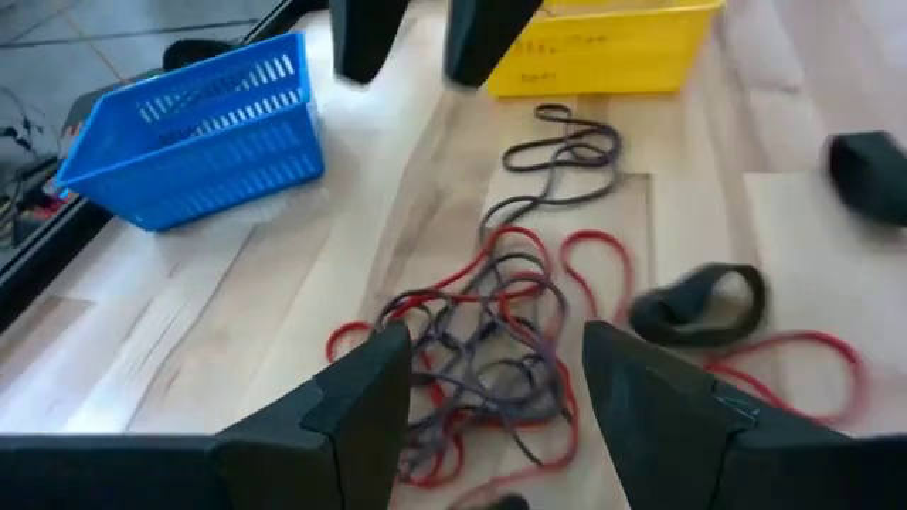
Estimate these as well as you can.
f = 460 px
Which border of the frame, right or left, lies furthest from the yellow basket at (621, 48)?
a. left b. right
a
For someone facing the lens head-on, which arm, left or right, would have to reach across their body to touch the yellow basket at (621, 48)?
a. right b. left
a
If the camera rolled a full turn around its lens axis, which side of the image would the blue basket at (196, 140) be on, left or right?
a. left b. right
a
